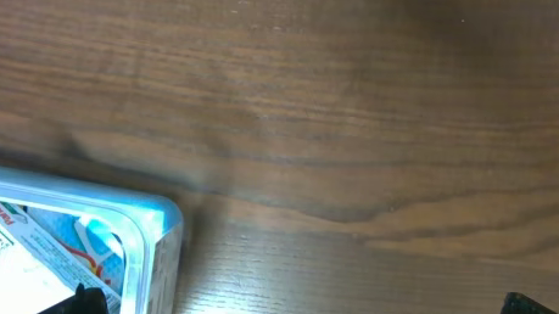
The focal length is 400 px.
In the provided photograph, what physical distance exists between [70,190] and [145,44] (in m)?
0.107

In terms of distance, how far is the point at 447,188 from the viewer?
0.259 meters

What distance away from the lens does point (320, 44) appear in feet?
0.861

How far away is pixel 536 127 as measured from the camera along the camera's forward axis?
0.832 ft

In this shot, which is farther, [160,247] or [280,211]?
[280,211]

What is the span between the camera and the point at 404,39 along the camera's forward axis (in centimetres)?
25.9

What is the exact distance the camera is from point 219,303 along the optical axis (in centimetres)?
27.1

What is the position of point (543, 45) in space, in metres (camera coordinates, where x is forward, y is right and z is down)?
(0.252, 0.174, -0.073)

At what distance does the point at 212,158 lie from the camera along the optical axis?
269 millimetres

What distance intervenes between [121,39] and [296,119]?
0.419 ft

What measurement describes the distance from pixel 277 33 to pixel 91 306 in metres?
0.213

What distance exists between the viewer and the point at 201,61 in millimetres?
268

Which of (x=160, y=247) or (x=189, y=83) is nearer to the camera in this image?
(x=160, y=247)

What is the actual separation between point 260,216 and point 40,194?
12.6 centimetres

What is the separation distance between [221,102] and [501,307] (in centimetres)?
23.7

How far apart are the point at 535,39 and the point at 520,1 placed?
0.086 feet

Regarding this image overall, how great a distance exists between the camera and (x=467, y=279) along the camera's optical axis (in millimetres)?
259

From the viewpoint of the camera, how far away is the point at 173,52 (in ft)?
0.883

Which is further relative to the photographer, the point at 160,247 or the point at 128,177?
the point at 128,177

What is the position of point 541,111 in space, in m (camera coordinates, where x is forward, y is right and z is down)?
(0.253, 0.174, -0.030)

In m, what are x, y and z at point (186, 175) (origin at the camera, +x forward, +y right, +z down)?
(0.270, -0.062, 0.013)
